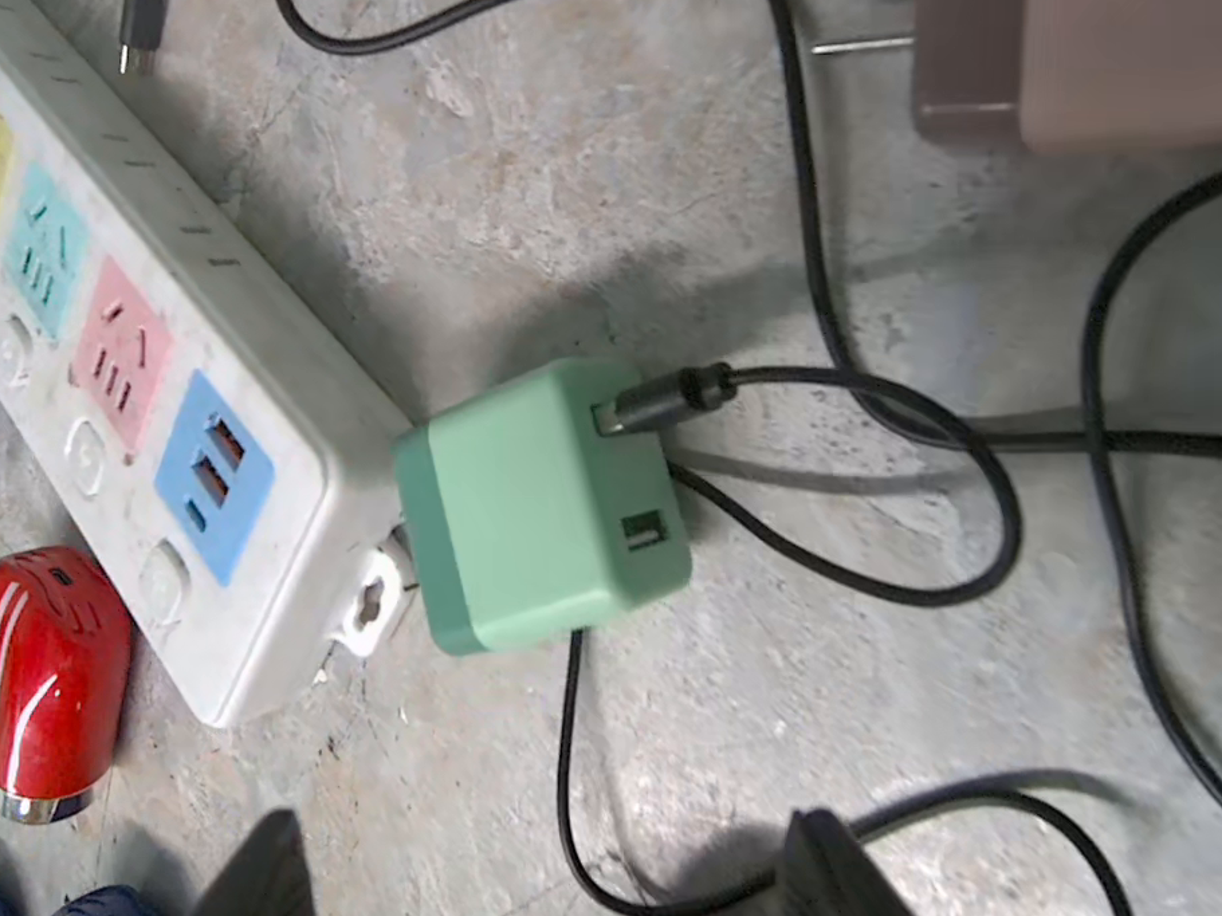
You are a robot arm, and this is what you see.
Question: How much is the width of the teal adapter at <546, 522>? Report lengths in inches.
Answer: Around 1.9 inches across.

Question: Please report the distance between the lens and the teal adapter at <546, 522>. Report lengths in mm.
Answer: Close to 149 millimeters.

